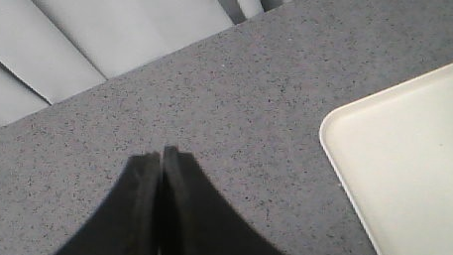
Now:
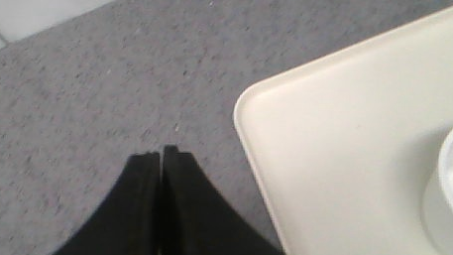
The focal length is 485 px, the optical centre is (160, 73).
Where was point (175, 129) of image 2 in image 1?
[264, 149]
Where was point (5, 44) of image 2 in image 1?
[105, 79]
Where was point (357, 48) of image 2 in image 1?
[433, 74]
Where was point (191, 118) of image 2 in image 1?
[278, 140]
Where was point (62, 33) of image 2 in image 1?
[156, 69]
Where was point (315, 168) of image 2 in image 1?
[399, 182]
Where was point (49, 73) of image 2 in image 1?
[146, 103]
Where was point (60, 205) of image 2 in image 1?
hidden
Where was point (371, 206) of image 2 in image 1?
out of view
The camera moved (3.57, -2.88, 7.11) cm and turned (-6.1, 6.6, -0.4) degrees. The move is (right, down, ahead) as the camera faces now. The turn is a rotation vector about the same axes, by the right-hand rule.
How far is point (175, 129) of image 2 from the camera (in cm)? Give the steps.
In image 1: (264, 149)
Lens distortion: small
Without the rotation = (264, 149) rotated by (6.1, -6.6, 0.4) degrees = (206, 96)
Shift in y = 96 - 129 = -33 px
Pixels from centre = 96 - 73 = 23 px
Depth = (focal length · move down - pixels from centre · move ahead) / shift = (485 · (-2.88) - 23 · 7.11) / (-33) = (-1396.8 - 163.53) / (-33) = -1560.33 / (-33) = 47.3 cm
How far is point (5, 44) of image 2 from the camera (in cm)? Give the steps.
In image 1: (105, 79)
Lens distortion: small
Without the rotation = (105, 79) rotated by (6.1, -6.6, 0.4) degrees = (47, 26)
Shift in x = 47 - 5 = 42 px
Pixels from centre = 47 - 160 = -113 px
Depth = (focal length · move right - pixels from centre · move ahead) / shift = (485 · 3.57 - (-113) · 7.11) / 42 = (1731.45 - (-803.43)) / 42 = 2534.88 / 42 = 60.4 cm
